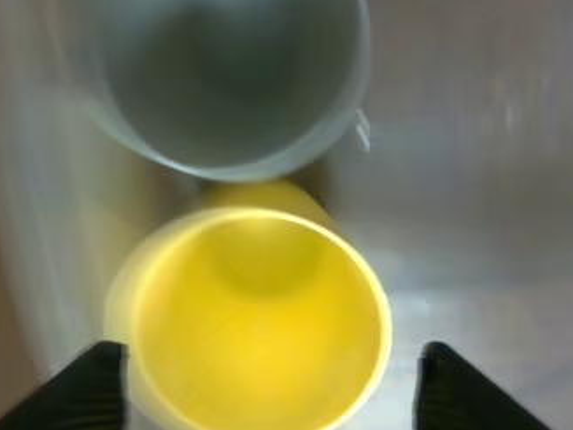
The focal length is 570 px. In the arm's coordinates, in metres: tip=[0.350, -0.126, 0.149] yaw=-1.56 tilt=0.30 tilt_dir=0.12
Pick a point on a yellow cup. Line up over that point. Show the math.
Yellow cup: at (247, 311)
Going straight down, the gripper lands at: (271, 194)
Offset right in the picture ≈ -0.010 m
Offset up in the picture ≈ -0.049 m
Picture right, in the arm's axes = (cos(yaw), sin(yaw)) = (cos(-1.56), sin(-1.56)) = (0.011, -1.000)
Picture up, in the arm's axes = (-sin(yaw), cos(yaw)) = (1.000, 0.011)
Move = offset right * picture right + offset up * picture up = -0.010 * (0.011, -1.000) + (-0.049) * (1.000, 0.011) = (-0.049, 0.009) m
New position = tip + move = (0.350, -0.126) + (-0.049, 0.009) = (0.301, -0.117) m
Length of the move = sqrt((-0.049)^2 + 0.009^2) = 0.050 m
Lined up before moving (within 0.02 m)? 0.050 >= 0.02, so no
